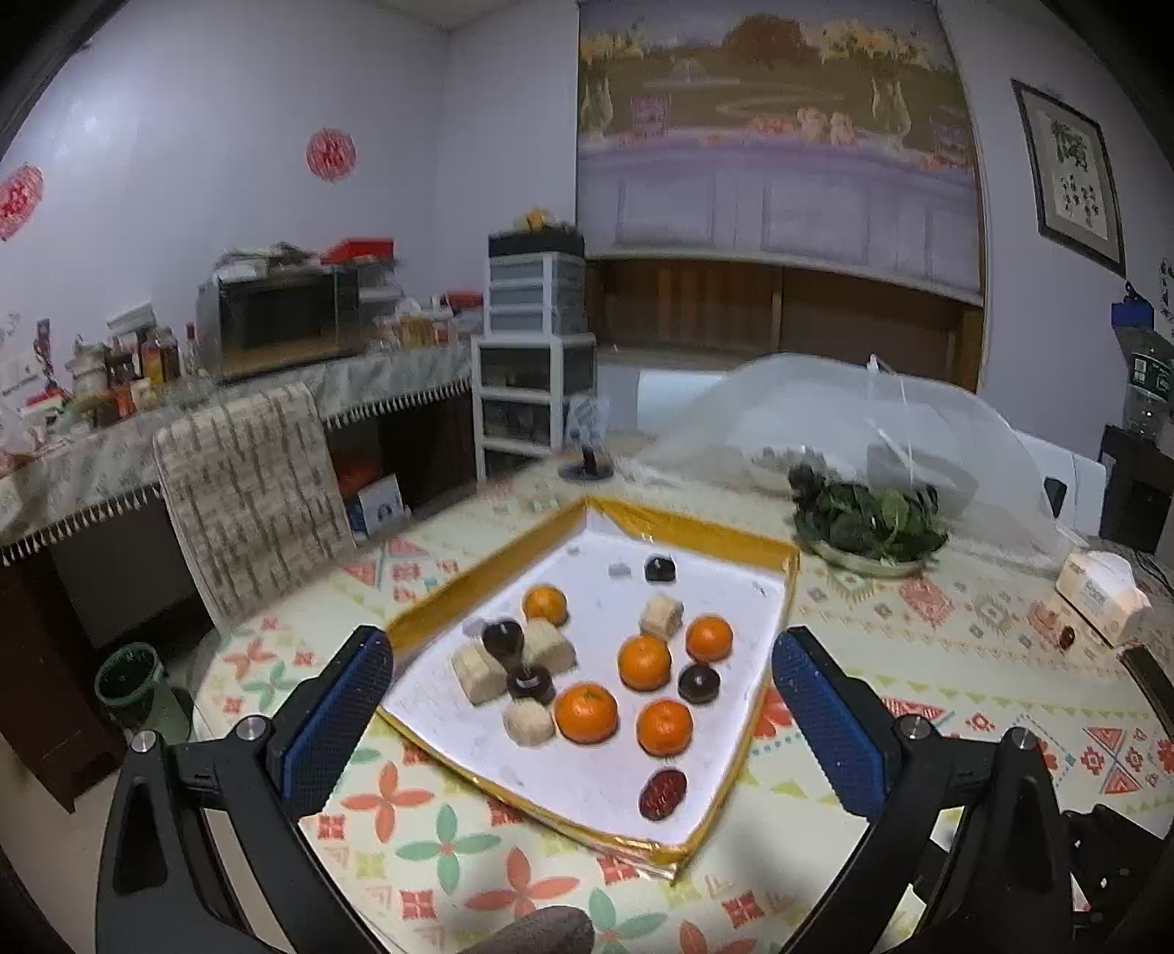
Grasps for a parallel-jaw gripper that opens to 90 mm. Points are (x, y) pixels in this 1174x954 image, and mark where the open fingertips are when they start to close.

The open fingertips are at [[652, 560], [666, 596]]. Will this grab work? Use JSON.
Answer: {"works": true}

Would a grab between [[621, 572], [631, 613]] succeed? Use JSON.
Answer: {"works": false, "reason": "misses"}

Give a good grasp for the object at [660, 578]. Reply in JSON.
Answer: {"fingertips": [[630, 578], [689, 576]]}

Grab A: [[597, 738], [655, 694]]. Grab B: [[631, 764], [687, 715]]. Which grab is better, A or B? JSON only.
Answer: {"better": "B", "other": "slips"}

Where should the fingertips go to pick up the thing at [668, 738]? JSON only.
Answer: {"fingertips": [[624, 735], [697, 741]]}

